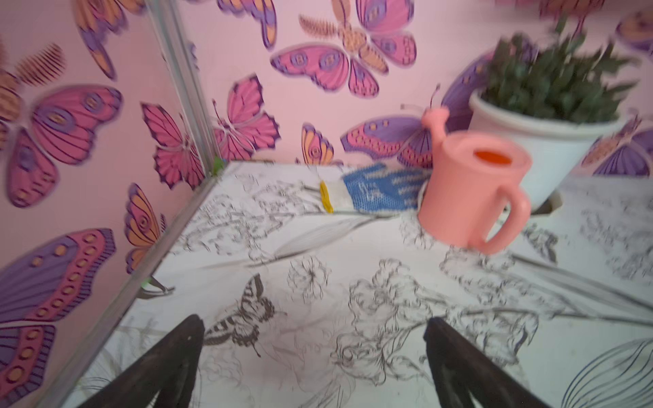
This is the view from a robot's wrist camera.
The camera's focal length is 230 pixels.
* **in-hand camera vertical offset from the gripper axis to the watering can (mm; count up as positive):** 5
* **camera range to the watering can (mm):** 257
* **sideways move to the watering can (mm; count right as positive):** 187
